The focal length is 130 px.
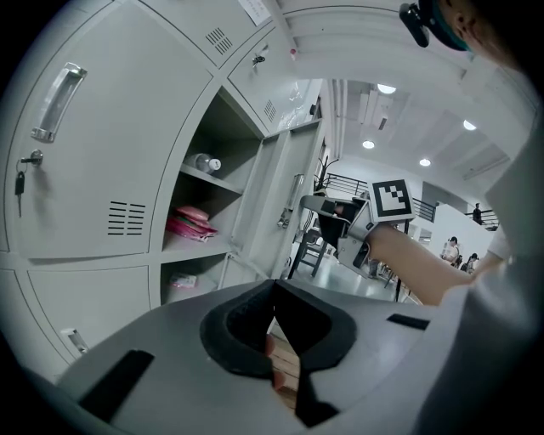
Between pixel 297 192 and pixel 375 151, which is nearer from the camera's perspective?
pixel 297 192

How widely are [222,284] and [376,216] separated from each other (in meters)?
0.543

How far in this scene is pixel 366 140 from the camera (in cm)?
428.2

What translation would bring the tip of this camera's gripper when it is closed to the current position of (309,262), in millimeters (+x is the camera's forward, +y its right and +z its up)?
(1938, 602, -727)

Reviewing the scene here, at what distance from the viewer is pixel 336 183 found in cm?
618.7

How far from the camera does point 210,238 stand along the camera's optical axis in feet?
1.438

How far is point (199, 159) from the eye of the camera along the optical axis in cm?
33.6

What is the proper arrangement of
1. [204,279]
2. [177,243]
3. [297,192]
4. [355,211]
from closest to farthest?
1. [355,211]
2. [297,192]
3. [177,243]
4. [204,279]

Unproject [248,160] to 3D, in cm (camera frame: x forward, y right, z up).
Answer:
(50.3, -10.4, 23.7)

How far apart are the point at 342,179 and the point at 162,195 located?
716.6 cm

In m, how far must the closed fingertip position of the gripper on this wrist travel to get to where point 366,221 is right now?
0.139

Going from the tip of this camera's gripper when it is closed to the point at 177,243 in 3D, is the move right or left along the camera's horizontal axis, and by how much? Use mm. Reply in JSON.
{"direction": "left", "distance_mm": 274}

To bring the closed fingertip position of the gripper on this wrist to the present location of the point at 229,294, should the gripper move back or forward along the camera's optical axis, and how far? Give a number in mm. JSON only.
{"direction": "back", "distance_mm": 34}

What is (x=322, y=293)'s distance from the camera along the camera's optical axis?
0.248 feet

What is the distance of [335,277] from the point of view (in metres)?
2.325

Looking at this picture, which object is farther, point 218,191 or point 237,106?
point 218,191

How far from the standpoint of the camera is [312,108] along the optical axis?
6.109ft

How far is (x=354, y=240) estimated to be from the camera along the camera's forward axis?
0.589 ft

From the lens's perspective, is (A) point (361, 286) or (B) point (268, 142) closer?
(B) point (268, 142)

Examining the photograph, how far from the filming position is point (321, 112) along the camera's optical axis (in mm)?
3675

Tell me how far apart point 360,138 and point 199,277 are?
264.95 inches

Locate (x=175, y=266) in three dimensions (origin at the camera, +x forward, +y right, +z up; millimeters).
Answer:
(515, -480, -243)

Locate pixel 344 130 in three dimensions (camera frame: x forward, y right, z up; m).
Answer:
(4.326, 2.946, 3.594)

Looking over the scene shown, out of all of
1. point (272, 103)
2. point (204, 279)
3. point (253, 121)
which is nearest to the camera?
point (253, 121)

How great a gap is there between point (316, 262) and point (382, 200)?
2106 millimetres

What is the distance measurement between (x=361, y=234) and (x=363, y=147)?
22.989ft

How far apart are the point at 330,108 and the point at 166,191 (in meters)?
5.214
